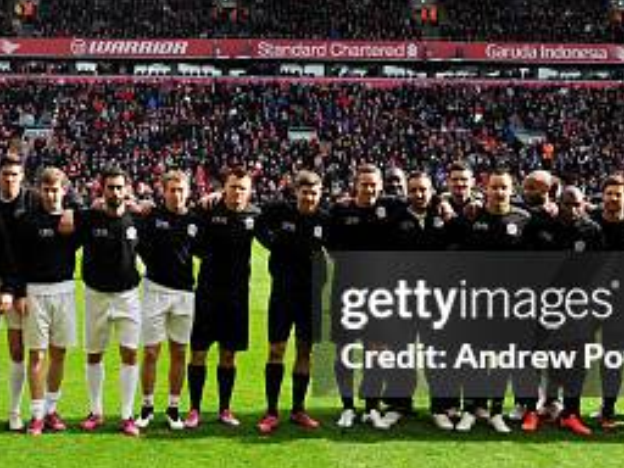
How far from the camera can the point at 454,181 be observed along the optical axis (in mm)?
8716

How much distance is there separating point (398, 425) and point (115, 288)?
8.34ft

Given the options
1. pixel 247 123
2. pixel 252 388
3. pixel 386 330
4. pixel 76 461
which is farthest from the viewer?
pixel 247 123

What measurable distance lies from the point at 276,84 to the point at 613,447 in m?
35.8

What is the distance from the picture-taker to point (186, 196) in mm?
8492

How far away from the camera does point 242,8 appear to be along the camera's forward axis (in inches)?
1819

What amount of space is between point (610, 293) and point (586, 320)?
29 centimetres

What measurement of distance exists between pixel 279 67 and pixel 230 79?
2320 millimetres

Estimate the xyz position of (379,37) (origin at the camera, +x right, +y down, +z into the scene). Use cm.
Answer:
(274, -817, 4522)

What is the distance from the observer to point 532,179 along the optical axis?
913 centimetres

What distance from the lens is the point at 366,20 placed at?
46149mm

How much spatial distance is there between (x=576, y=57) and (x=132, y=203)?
39183mm

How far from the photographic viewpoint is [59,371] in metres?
8.24

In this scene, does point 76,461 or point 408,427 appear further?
point 408,427

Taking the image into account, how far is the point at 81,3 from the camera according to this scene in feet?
148

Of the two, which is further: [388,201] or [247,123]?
[247,123]

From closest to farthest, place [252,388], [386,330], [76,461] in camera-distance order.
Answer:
[76,461] < [386,330] < [252,388]

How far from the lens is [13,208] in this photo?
8.12m

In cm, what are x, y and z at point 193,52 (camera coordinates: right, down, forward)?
(-483, -743, 4356)

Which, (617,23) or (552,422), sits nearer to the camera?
(552,422)

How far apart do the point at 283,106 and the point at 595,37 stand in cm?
1385

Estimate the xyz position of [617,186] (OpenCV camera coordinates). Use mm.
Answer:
(2400, -381, 8878)

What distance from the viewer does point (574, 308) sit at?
28.8 ft
